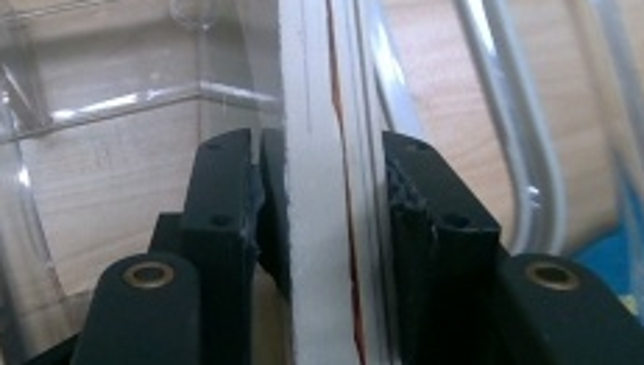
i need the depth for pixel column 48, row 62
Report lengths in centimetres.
20.0cm.
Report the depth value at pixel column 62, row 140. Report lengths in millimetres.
198mm.
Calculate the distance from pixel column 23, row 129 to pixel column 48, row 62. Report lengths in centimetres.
2.5cm.
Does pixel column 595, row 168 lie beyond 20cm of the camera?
Yes.
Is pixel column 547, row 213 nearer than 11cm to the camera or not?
No.
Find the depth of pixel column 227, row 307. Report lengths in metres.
0.078m.
